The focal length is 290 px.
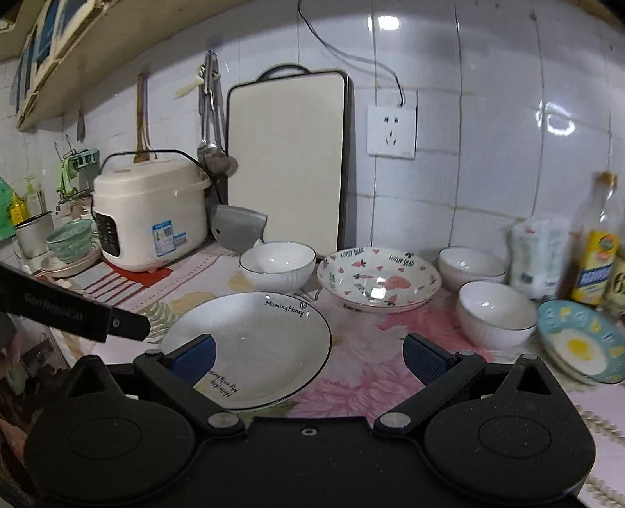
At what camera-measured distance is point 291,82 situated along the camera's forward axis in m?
0.472

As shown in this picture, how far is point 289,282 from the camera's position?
42.3 cm

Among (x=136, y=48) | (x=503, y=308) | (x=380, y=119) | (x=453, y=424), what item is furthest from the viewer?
(x=136, y=48)

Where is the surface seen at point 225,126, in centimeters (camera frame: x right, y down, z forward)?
(-18.2, -32.1, 57.6)

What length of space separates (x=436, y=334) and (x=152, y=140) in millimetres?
872

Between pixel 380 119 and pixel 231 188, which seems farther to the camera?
pixel 231 188

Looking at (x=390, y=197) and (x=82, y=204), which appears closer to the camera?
(x=390, y=197)

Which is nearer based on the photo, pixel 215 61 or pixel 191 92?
pixel 215 61

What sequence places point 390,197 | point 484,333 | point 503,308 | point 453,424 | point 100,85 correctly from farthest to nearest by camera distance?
point 100,85, point 390,197, point 503,308, point 484,333, point 453,424

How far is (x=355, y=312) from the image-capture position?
41.8 centimetres

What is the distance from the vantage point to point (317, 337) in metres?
0.341

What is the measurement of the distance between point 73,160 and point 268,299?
1.050 m

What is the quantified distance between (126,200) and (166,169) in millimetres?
104

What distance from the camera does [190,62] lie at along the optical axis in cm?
55.6

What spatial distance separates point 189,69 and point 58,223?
79.8cm

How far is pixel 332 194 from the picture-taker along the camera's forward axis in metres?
0.510

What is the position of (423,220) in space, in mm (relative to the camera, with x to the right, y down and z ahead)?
(211, -90, 497)

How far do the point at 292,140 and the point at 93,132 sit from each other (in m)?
0.984

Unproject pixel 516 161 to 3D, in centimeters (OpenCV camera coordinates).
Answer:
(35.0, -18.3, 36.9)

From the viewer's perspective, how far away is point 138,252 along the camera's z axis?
50.6 cm

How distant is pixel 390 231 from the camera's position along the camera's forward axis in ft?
1.760

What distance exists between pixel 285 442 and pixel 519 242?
0.504 metres

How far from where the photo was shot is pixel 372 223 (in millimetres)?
547
